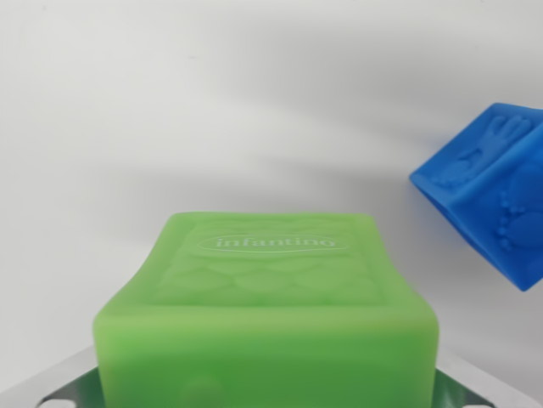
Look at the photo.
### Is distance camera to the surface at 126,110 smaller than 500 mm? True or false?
True.

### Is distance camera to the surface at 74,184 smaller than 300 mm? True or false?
True.

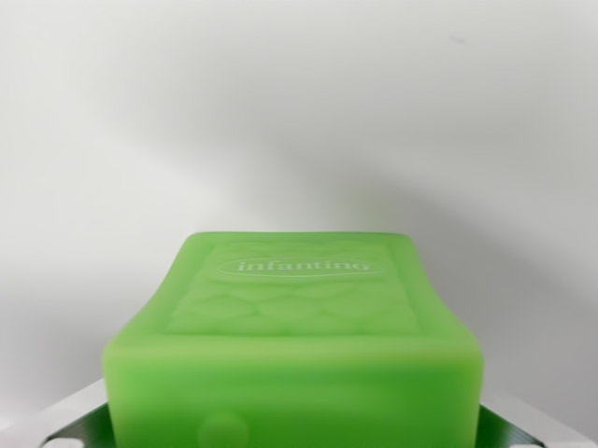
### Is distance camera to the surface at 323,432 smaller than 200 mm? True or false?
True.

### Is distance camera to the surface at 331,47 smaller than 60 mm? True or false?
False.

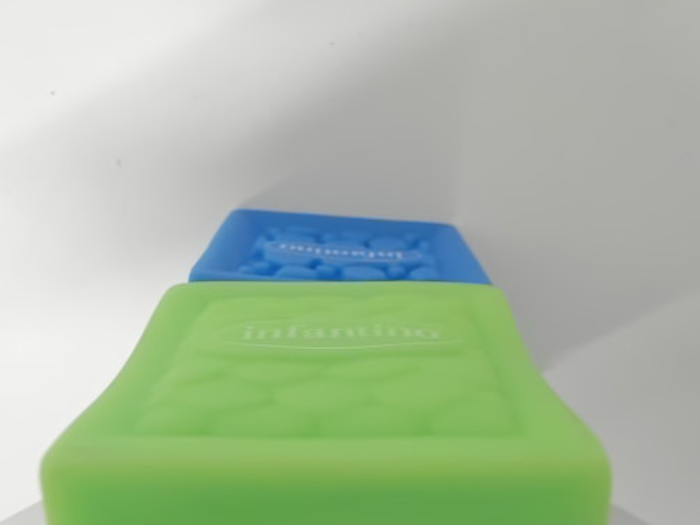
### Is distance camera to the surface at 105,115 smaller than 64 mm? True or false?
False.

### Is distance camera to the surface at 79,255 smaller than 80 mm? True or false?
False.

